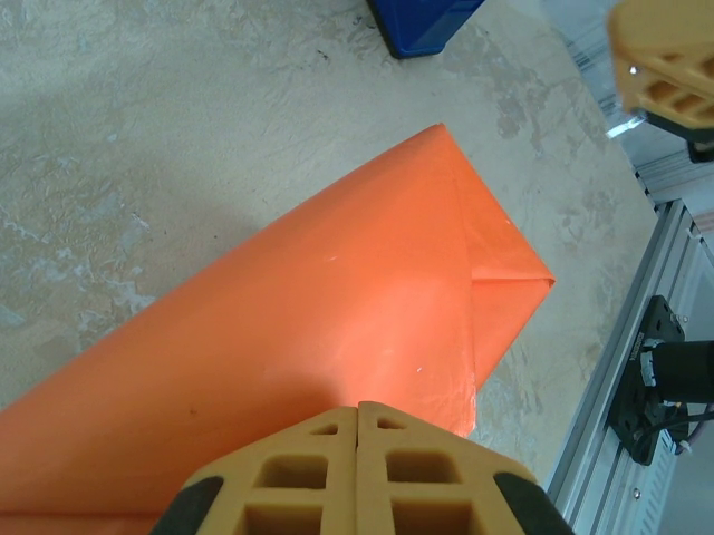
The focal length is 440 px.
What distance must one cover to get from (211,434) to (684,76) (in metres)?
0.169

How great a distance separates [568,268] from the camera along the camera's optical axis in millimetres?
437

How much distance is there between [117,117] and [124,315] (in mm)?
106

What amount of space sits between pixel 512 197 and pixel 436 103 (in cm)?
11.5

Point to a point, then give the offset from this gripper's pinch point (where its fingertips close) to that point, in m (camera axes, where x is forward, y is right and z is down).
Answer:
[508,273], offset (0.039, 0.047, -0.032)

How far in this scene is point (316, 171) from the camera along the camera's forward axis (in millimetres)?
292

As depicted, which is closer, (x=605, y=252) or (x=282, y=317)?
(x=282, y=317)

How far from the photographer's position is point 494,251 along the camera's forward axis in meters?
0.132

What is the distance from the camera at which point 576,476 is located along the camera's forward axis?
0.374 m

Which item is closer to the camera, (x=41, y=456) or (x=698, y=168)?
(x=41, y=456)

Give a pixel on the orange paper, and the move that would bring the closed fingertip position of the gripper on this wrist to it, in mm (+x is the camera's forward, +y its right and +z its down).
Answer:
[279, 334], offset (-3, -16, -20)

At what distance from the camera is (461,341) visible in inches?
4.58

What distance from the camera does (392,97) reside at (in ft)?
1.139

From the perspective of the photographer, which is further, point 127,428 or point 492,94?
point 492,94

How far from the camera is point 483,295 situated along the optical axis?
0.127 metres

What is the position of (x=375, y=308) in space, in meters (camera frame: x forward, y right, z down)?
(0.102, 0.005, 0.010)

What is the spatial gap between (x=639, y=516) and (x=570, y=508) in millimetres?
110

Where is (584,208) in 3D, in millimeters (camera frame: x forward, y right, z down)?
(479, 257, -62)

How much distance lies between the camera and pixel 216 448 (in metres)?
0.082

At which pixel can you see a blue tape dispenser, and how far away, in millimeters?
[424,22], 331 millimeters
